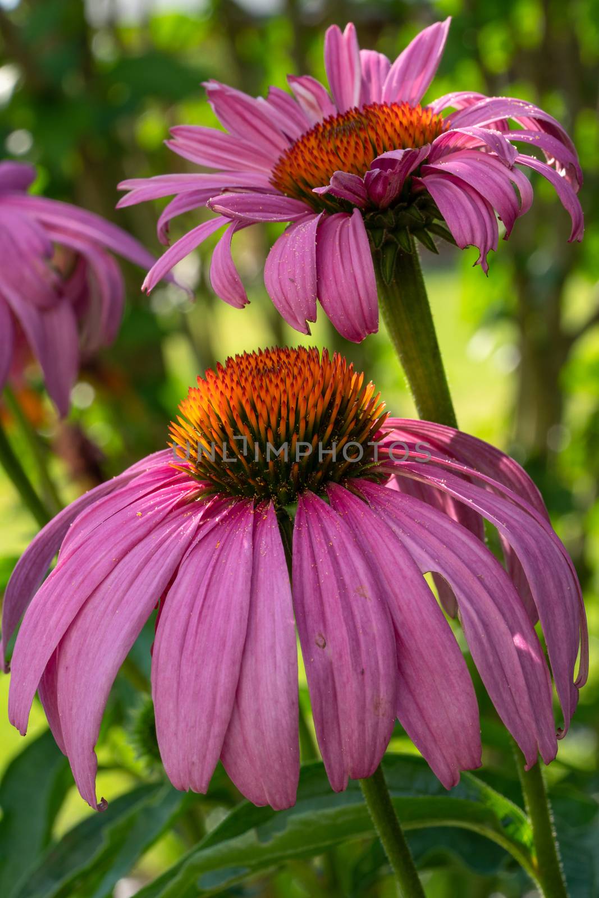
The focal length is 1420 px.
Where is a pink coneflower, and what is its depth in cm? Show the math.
Location: (356, 177)
Edges: (123, 202), (568, 137)
Span in pixels = √((568 − 123)² + (202 − 137)²) = 450 px
True span ≈ 8.1 cm
Distance = focal length × true span / span in pixels = 1420 × 8.1 / 450 = 25.6 cm
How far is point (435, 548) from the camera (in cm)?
22.8
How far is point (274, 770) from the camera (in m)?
0.214
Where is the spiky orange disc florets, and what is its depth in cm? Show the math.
Location: (278, 423)
Edges: (172, 438), (384, 412)
Span in pixels = √((384 − 172)² + (438 − 412)²) = 214 px
True span ≈ 4.0 cm
Distance = focal length × true span / span in pixels = 1420 × 4.0 / 214 = 26.5 cm
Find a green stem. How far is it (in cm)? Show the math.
Location: (415, 335)
Edges: (399, 251), (440, 423)
Span in pixels = √((440 − 399)² + (423 − 251)²) = 177 px
True span ≈ 3.3 cm
Distance = focal length × true span / span in pixels = 1420 × 3.3 / 177 = 26.5 cm
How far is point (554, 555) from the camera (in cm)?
23.1
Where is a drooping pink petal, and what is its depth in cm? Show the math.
Location: (266, 682)
Edges: (264, 803), (272, 507)
Span in pixels = √((272 − 264)² + (803 − 507)²) = 296 px
True span ≈ 4.5 cm
Distance = focal length × true span / span in pixels = 1420 × 4.5 / 296 = 21.6 cm
